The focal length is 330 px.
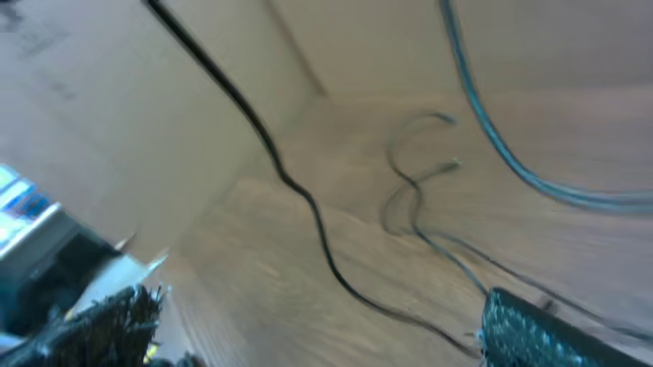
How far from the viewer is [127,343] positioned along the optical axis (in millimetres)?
81

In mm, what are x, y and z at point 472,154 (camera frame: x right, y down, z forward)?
(261, -48, 576)

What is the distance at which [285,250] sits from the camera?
2.182 feet

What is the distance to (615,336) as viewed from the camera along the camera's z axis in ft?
1.028

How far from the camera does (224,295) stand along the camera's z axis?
665 millimetres

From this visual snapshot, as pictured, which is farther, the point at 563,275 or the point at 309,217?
the point at 309,217

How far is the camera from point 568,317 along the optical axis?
13.46 inches

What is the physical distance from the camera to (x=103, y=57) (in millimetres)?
772

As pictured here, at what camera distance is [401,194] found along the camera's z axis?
601mm

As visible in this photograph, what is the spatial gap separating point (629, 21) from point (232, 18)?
0.872 m

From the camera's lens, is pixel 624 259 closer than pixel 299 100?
Yes

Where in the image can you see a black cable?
(319, 220)

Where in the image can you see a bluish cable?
[490, 133]

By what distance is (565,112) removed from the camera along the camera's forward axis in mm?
531

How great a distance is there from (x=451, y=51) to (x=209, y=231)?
0.725 m

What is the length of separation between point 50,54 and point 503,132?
0.940 metres

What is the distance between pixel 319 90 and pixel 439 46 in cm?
49.8

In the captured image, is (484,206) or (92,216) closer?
(484,206)

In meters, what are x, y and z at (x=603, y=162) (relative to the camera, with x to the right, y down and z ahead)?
(0.376, -0.026, 0.440)
